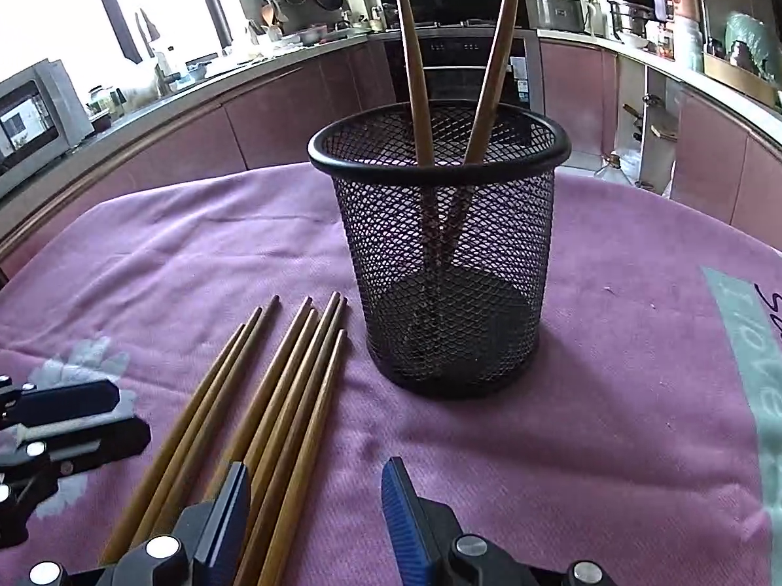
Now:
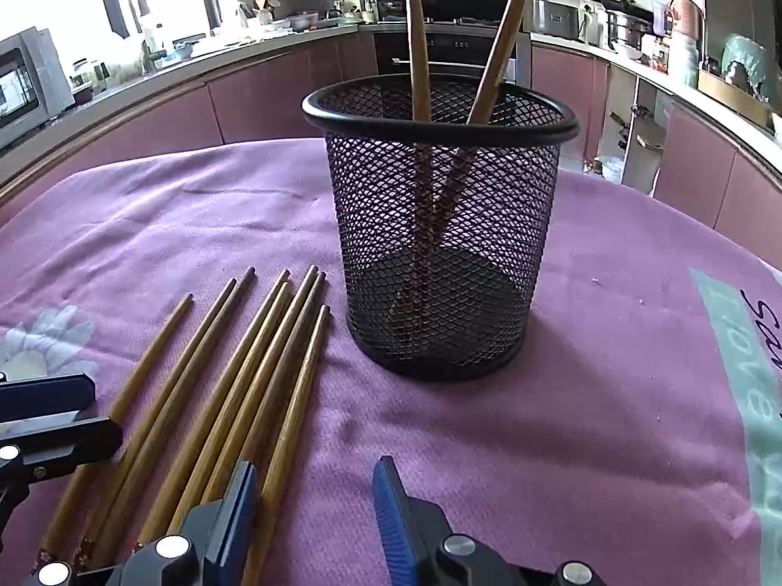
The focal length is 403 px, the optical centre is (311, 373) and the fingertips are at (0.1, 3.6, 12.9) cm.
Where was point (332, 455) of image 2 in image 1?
[355, 473]
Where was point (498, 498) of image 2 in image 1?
[511, 507]
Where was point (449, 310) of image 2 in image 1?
[461, 330]
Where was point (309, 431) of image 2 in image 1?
[330, 450]
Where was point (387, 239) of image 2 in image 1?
[399, 261]
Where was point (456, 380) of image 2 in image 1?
[470, 398]
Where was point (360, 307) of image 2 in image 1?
[378, 331]
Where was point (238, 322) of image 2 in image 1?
[265, 350]
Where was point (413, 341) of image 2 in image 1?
[427, 362]
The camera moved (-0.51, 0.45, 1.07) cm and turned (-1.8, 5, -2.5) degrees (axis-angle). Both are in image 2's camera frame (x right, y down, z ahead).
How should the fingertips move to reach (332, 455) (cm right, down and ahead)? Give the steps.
In image 1: (355, 473)
Lens distortion: small
Corrected for the turn = (355, 473) rotated by (1.8, -5, 2.5) degrees = (315, 460)
Shift in x = 315 - 332 = -17 px
Pixels from centre = 315 - 311 = 4 px
Depth = (focal length * move right - pixels from centre * move ahead) / shift = (403 * (-0.51) - 4 * 1.07) / (-17) = (-205.53 - 4.28) / (-17) = -209.81 / (-17) = 12.3 cm
Right of the camera = (x - centre x) * depth / focal length = (332 - 311) * 12.3 / 403 = 0.6 cm
Down from the camera = (y - centre y) * depth / focal length = (455 - 373) * 12.3 / 403 = 2.5 cm
From the fingertips = (right, down, depth) - fingertips = (0.6, 2.5, 12.3) - (0.1, 3.6, 12.9) = (0.5, -1.1, -0.6) cm
Between the fingers? maybe
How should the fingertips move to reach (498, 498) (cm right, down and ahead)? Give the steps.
In image 1: (511, 507)
Lens distortion: too large to triangulate
Depth ≈ 11.2 cm
Right of the camera ≈ 5.9 cm
Down from the camera ≈ 3.9 cm
From the fingertips = (right, down, depth) - fingertips = (5.9, 3.9, 11.2) - (0.1, 3.6, 12.9) = (5.8, 0.3, -1.7) cm
Between the fingers? no
